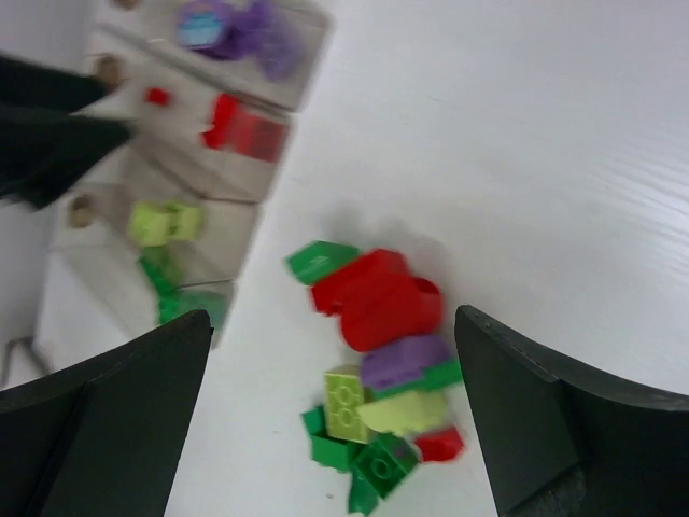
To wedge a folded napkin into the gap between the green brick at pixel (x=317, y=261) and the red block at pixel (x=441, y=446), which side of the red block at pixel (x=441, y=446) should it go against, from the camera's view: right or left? Left.
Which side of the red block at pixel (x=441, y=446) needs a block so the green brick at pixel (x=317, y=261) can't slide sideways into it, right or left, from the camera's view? Left.
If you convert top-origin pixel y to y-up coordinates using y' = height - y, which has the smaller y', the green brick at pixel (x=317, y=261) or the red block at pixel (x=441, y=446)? The red block.
